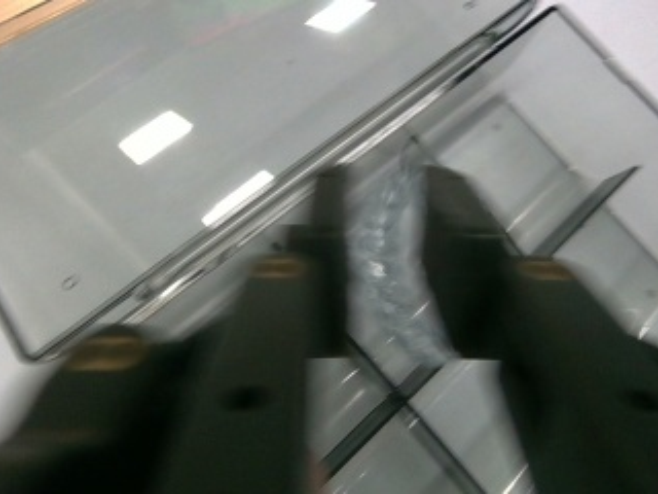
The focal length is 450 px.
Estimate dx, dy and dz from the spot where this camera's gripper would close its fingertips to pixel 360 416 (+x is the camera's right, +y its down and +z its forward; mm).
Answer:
(-1, 60, 38)

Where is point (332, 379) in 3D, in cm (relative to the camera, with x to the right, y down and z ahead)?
(0.1, 4.4, 14.7)

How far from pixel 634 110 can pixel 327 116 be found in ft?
0.45

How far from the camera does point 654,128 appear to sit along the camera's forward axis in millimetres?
186

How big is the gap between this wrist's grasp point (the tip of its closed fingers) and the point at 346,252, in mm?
22

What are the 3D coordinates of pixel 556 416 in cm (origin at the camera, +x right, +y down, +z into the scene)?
(2.9, 2.1, 5.4)

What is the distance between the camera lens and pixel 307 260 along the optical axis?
0.08m

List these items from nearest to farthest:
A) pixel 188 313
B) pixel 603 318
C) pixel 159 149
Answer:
1. pixel 603 318
2. pixel 188 313
3. pixel 159 149

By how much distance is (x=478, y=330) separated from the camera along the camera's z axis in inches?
3.44

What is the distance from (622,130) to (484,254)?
0.490 ft

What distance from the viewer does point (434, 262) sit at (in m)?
0.09

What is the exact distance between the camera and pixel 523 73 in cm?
18.4

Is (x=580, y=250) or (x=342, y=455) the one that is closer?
(x=342, y=455)

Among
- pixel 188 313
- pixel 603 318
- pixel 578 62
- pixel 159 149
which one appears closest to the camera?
pixel 603 318

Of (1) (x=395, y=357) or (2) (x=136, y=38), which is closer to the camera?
(1) (x=395, y=357)

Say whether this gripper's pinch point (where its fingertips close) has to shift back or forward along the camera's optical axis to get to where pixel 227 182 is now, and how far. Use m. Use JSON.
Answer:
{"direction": "forward", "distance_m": 0.052}

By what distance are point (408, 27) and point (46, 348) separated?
177mm

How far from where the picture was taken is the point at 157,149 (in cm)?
16.1

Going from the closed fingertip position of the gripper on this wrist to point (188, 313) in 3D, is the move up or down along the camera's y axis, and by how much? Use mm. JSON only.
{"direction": "down", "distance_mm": 25}

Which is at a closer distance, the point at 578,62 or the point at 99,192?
the point at 99,192

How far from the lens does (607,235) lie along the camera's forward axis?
0.560ft

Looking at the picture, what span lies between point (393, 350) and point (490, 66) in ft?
0.41

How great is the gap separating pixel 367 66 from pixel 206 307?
0.11m

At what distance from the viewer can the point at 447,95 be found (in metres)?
0.17

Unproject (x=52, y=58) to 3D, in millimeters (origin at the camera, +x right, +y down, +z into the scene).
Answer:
(-99, -68, 166)

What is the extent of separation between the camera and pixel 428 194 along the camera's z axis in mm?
100

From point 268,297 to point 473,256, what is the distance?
0.04 meters
